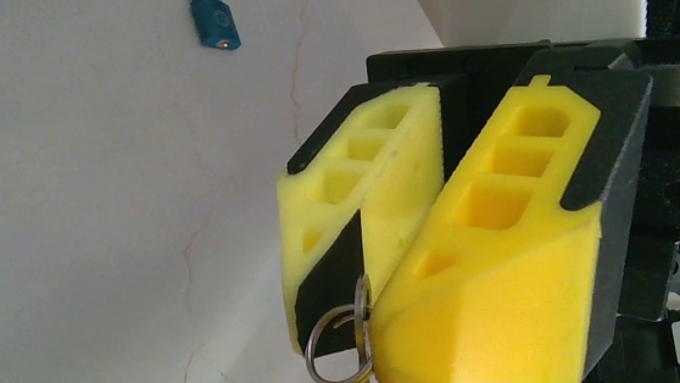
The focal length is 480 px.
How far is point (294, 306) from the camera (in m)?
0.078
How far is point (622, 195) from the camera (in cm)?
7.9
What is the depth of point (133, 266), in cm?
21.2
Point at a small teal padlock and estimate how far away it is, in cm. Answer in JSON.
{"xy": [216, 26], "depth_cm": 27.1}
